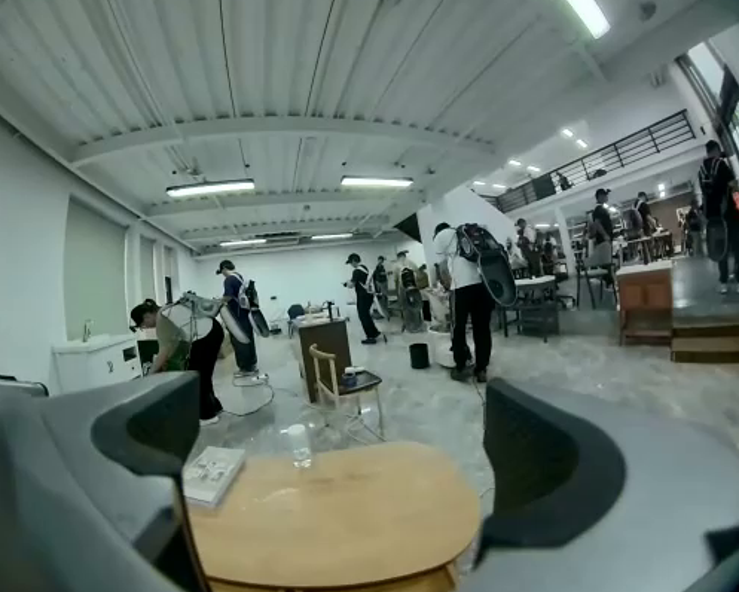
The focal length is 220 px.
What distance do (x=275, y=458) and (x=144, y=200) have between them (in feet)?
13.090

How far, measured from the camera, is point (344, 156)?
2645 mm

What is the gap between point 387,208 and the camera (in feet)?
14.526

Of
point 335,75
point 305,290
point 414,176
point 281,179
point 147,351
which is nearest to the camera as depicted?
point 335,75

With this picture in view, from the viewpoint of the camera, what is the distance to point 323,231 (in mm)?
4458

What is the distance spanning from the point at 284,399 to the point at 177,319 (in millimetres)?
1267

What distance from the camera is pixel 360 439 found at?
141.8 cm

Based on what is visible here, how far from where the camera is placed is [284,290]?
4.293 meters

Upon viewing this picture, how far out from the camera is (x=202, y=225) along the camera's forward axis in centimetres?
354.0

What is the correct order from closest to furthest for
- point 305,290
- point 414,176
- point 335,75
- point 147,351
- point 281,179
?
1. point 335,75
2. point 147,351
3. point 281,179
4. point 414,176
5. point 305,290

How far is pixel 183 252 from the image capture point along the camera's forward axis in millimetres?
3709

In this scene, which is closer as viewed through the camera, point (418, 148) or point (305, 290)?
point (418, 148)

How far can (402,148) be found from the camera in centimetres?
263.2

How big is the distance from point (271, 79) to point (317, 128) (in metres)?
0.648

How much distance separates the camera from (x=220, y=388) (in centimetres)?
227.5

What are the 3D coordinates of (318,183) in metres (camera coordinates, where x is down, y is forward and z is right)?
(-1.817, 3.289, -0.791)

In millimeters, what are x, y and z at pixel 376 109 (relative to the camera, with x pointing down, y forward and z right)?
(-1877, 1843, 133)

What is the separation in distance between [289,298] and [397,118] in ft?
11.861

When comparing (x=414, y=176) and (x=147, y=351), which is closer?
(x=147, y=351)

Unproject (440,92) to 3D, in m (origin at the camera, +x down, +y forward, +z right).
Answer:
(-1.974, 1.701, 0.786)

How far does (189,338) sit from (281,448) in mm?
1086

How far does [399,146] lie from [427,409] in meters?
2.984

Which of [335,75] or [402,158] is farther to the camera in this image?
[402,158]
